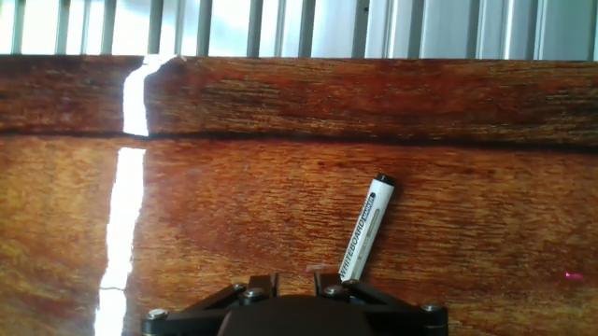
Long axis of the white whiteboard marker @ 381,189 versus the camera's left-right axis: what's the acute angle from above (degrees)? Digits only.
69

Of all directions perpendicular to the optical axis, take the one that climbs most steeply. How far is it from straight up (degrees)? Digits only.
82

